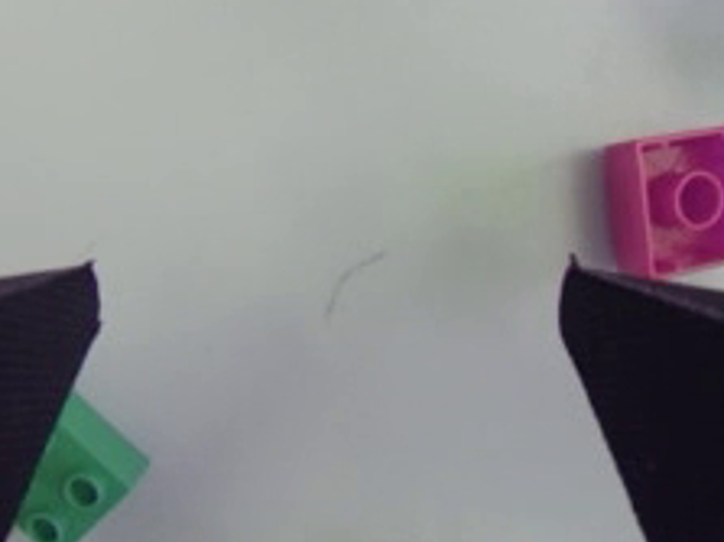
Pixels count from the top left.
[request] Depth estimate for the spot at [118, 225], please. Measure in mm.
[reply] 171 millimeters
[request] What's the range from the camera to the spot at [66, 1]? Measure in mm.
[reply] 164 millimeters
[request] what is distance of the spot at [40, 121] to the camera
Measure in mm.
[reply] 167 millimeters
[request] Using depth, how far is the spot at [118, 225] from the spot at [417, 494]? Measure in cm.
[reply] 9.9 centimeters
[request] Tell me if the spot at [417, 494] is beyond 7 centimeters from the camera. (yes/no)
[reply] yes
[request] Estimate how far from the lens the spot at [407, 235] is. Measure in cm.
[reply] 17.3 centimeters
